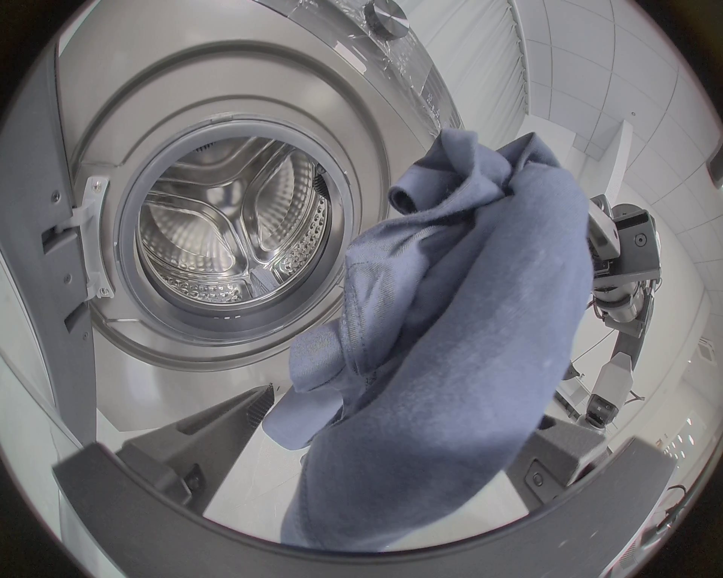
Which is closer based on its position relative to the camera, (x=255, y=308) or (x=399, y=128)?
(x=399, y=128)

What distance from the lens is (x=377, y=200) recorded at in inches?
11.96

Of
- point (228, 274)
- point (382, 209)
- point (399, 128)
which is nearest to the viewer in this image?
point (399, 128)

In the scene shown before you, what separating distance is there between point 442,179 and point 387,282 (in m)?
0.069

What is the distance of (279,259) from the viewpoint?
0.547m

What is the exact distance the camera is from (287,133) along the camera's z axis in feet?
0.520

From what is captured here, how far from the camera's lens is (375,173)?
265 mm

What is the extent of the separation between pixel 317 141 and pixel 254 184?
1.005 feet

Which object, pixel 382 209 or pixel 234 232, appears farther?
pixel 234 232

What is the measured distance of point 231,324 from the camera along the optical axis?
289mm

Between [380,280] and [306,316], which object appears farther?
[306,316]

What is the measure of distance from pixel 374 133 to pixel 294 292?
302mm

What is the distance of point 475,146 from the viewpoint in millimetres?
77

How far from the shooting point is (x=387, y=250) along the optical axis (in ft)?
0.275

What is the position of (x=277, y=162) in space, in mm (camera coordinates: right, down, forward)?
(-202, -303, 399)

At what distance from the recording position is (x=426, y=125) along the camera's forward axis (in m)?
0.242

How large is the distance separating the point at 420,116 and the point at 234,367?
52.8cm

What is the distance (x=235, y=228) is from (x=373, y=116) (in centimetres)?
41.7

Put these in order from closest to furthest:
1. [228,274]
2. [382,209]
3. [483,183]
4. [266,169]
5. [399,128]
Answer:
[483,183], [399,128], [382,209], [266,169], [228,274]

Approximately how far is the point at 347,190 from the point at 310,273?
6.94 inches

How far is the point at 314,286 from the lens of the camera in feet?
1.174

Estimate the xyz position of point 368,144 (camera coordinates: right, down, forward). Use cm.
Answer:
(0.9, -19.2, 22.5)

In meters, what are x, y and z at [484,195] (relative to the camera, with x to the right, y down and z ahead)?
(0.058, -0.044, 0.077)
